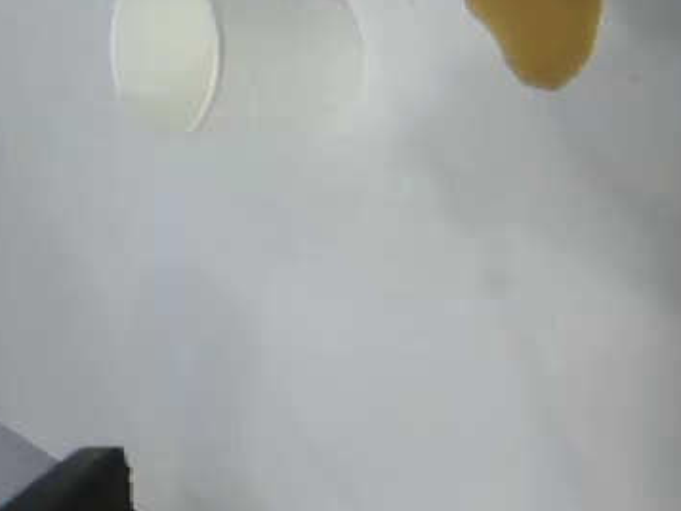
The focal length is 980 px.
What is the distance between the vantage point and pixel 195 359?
51.4cm

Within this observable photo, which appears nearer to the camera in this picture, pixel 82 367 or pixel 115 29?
pixel 115 29

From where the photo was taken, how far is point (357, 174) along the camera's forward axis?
409 mm

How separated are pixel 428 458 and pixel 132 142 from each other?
0.25m

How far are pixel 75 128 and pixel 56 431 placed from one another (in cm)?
19.7

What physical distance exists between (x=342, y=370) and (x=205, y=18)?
163 millimetres

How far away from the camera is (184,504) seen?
0.54 metres

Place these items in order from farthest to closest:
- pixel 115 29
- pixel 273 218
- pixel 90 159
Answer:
pixel 90 159
pixel 273 218
pixel 115 29

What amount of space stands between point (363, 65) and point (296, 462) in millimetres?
186

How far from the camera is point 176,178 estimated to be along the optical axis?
1.662 feet

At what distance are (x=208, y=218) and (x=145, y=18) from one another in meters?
0.14

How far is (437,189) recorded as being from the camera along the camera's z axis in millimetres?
378

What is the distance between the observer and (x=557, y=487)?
349 millimetres

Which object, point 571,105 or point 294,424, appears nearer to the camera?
point 571,105

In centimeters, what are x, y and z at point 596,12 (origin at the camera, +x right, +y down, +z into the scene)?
(8.5, -8.1, 32.2)

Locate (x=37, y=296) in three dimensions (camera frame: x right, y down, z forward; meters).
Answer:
(-0.191, 0.026, 0.636)

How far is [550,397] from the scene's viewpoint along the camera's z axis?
13.71 inches

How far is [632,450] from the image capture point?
1.068ft

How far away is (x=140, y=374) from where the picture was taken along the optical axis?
55.6 cm

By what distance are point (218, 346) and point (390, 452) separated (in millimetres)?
124

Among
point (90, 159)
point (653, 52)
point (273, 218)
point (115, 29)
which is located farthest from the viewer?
point (90, 159)

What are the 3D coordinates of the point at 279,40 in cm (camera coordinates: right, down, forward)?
(-2.3, -8.1, 37.2)

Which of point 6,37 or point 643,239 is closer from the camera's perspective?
point 643,239
